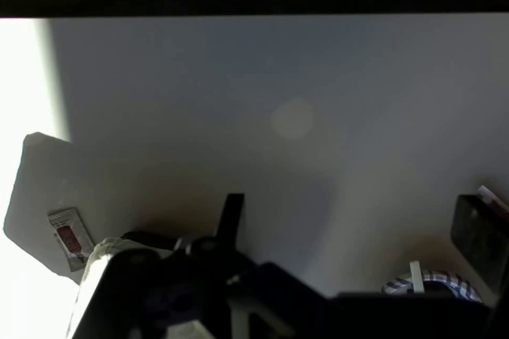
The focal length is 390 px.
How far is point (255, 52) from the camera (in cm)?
39.4
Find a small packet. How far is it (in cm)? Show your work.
Position in the image: (72, 237)
Opposite edges: (59, 244), (87, 232)
Size in the image = √((87 - 59)² + (244 - 232)²) = 30 px
Physical size ≈ 3.8 cm
Depth = focal length · physical size / size in the image = 390 · 3.8 / 30 = 49.4 cm
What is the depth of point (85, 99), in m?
0.41
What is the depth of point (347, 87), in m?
0.41
